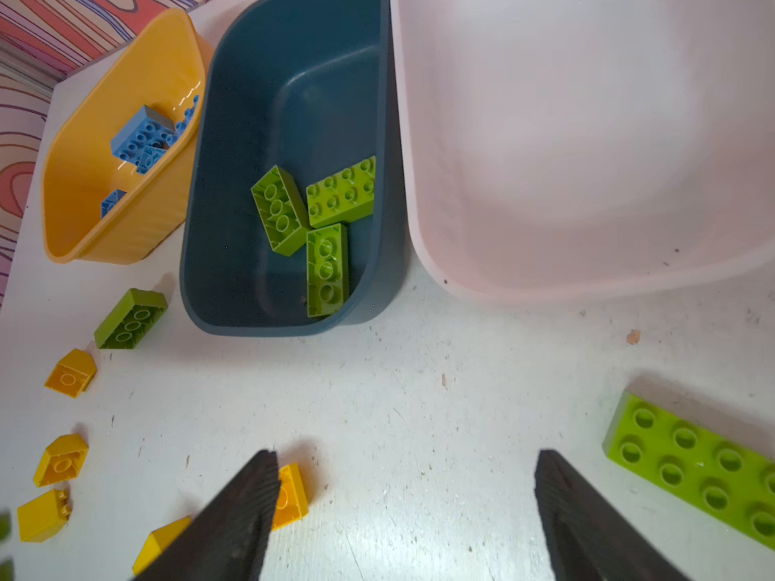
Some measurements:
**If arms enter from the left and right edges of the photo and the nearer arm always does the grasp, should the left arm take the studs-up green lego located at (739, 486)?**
No

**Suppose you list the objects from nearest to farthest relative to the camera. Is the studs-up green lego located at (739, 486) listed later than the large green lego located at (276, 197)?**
No

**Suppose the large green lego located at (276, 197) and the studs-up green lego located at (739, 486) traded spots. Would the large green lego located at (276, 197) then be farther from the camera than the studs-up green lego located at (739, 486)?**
No

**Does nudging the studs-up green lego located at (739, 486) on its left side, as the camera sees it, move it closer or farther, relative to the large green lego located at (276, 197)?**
Farther

